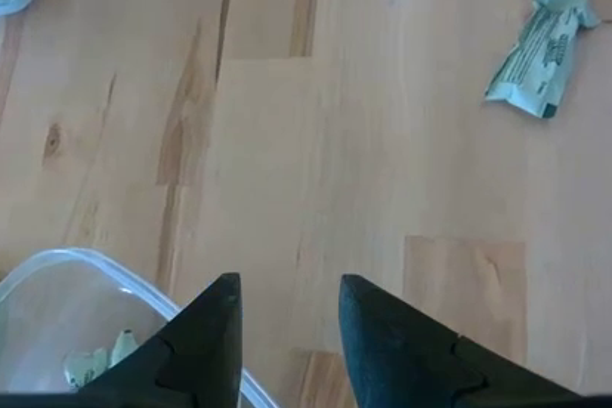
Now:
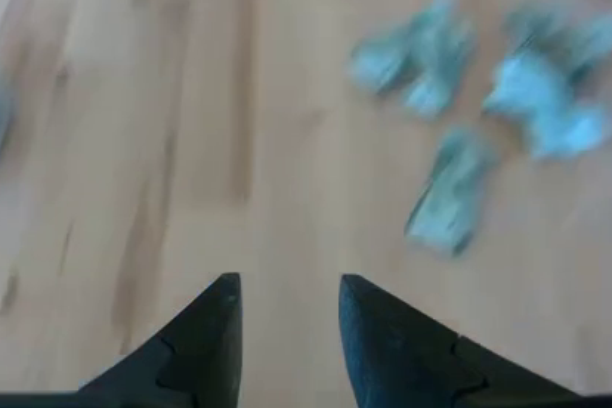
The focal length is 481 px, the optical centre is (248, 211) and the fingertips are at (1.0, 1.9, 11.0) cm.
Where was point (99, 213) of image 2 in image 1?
[146, 64]
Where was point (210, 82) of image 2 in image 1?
out of view
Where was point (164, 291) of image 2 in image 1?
[212, 155]
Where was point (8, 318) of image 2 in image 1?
[50, 169]
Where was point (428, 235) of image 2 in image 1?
[513, 100]
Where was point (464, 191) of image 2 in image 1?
[561, 50]
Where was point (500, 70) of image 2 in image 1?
out of view
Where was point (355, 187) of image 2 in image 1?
[433, 45]
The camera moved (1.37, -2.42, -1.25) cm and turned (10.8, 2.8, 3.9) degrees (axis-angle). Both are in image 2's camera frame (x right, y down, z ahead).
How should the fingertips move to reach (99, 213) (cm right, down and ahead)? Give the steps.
Same point in image 1: (146, 64)
Lens distortion: small
Corrected for the turn = (146, 64) rotated by (-10.8, -2.8, -3.9) degrees = (119, 165)
Parallax in y = 165 - 213 = -48 px
Pixels from centre = 165 - 211 = -46 px
Depth = (focal length * move down - pixels from centre * move ahead) / parallax = (481 * (-2.42) - (-46) * (-1.25)) / (-48) = (-1164.02 - 57.5) / (-48) = -1221.52 / (-48) = 25.4 cm
Right of the camera = (x - centre x) * depth / focal length = (99 - 248) * 25.4 / 481 = -7.9 cm
Down from the camera = (y - centre y) * depth / focal length = (213 - 211) * 25.4 / 481 = 0.1 cm
From the fingertips = (right, down, depth) - fingertips = (-7.9, 0.1, 25.4) - (1.0, 1.9, 11.0) = (-8.9, -1.8, 14.4) cm
Between the fingers? no
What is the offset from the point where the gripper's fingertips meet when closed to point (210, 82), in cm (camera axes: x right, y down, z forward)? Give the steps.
Same point in image 1: out of view, so can't triangulate
Estimated depth ~ 27.7 cm
Right of the camera = (x - centre x) * depth / focal length = (210 - 248) * 27.7 / 481 = -2.2 cm
Down from the camera = (y - centre y) * depth / focal length = (82 - 211) * 27.7 / 481 = -7.4 cm
From the fingertips = (right, down, depth) - fingertips = (-2.2, -7.4, 27.7) - (1.0, 1.9, 11.0) = (-3.2, -9.3, 16.7) cm
Between the fingers? no
